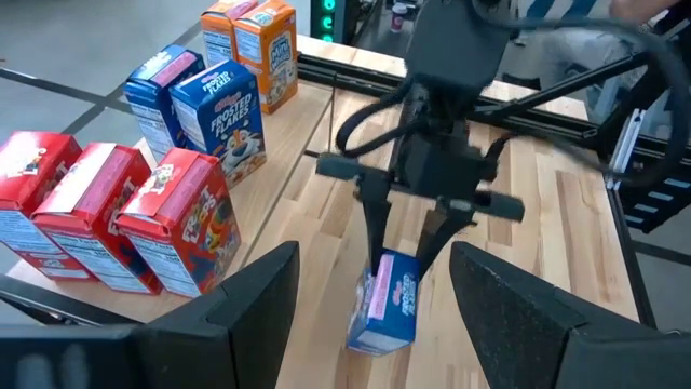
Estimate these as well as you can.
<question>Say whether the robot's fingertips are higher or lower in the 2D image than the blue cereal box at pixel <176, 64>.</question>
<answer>lower</answer>
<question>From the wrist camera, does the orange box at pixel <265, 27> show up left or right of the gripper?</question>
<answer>left</answer>
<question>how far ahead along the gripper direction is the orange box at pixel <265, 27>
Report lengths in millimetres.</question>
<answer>348 millimetres</answer>
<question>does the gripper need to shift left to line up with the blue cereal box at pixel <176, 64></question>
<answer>yep</answer>
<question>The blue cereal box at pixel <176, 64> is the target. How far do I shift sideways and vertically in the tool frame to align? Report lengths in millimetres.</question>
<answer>left by 177 millimetres, up by 62 millimetres</answer>
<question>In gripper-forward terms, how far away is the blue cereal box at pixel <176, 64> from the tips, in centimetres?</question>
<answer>26.4 centimetres</answer>
